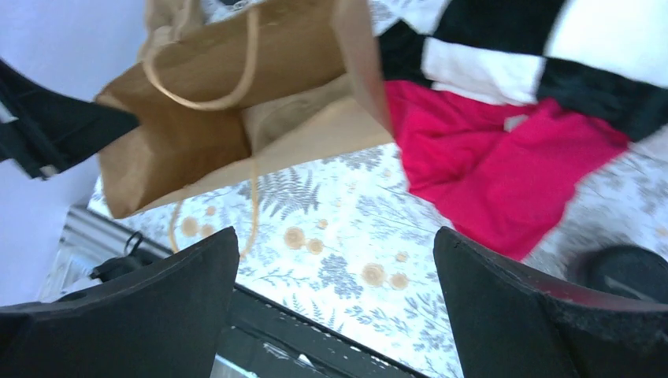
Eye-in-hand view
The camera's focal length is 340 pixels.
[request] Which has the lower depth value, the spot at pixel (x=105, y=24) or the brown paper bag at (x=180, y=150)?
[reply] The brown paper bag at (x=180, y=150).
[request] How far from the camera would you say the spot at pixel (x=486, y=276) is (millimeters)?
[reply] 97 millimeters.
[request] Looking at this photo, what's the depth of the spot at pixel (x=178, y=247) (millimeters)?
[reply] 648 millimeters.
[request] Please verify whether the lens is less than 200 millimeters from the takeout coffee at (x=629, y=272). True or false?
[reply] False.
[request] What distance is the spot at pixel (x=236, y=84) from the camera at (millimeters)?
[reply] 471 millimeters.
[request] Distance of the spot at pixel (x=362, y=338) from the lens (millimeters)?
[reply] 539 millimeters.
